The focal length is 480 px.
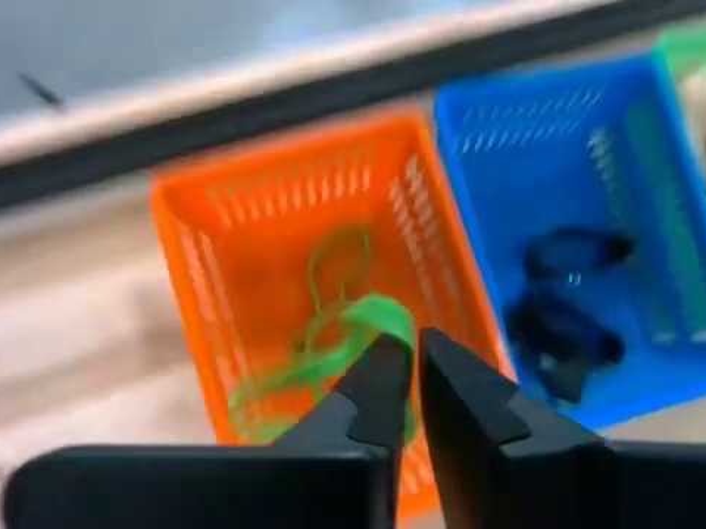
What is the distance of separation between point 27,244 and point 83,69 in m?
0.10

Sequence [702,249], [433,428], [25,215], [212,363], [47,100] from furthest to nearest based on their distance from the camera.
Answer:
[47,100] > [25,215] > [702,249] > [212,363] > [433,428]

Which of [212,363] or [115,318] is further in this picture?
[115,318]

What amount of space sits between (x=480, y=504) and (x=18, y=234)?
0.25 meters

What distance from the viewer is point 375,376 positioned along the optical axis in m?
0.08

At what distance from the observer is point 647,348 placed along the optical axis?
0.24m

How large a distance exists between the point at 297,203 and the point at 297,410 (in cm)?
10.0

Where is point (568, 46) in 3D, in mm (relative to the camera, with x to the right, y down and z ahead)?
(126, -127, 271)

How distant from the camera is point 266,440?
0.21 meters

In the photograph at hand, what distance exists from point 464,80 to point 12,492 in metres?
0.27

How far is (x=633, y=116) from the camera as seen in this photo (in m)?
0.23

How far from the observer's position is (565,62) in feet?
0.91

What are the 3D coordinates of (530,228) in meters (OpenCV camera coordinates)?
(0.097, -0.020, 0.256)

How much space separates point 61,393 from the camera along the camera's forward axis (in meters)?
0.22

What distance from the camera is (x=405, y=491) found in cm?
17.9

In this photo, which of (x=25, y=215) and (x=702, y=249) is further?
(x=25, y=215)

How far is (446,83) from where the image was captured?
262 mm
